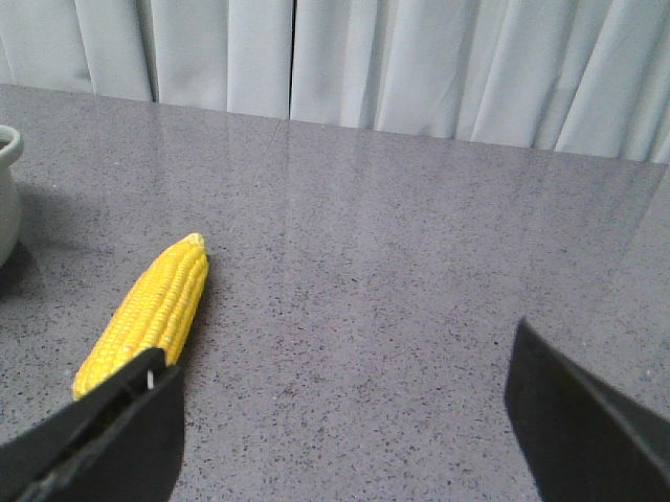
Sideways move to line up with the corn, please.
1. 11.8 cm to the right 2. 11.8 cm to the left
2. 11.8 cm to the left
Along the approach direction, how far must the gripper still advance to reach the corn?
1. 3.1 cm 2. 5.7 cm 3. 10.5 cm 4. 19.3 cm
4. 19.3 cm
